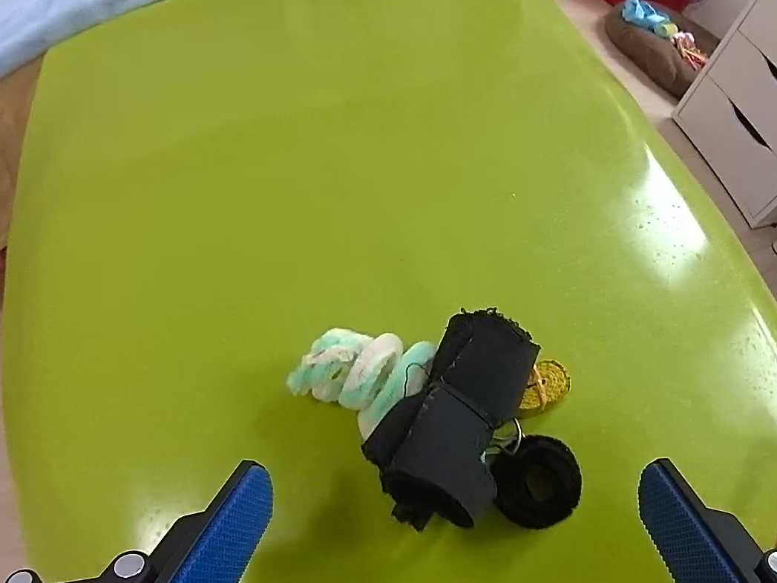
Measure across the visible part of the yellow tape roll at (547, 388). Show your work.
True size ~ 2.4 cm
Edge pixels: (536, 415), (559, 362)
Apparent size = sqrt((559 - 536)**2 + (415 - 362)**2) = 58 px
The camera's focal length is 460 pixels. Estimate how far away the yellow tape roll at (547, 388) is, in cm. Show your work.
Distance = focal length * true size / apparent size = 460 * 2.4 / 58 = 19.0 cm
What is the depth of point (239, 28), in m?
0.257
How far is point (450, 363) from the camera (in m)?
0.145
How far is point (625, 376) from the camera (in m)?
0.206
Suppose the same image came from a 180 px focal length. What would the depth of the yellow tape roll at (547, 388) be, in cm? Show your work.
Distance = focal length * true size / apparent size = 180 * 2.4 / 58 = 7.4 cm
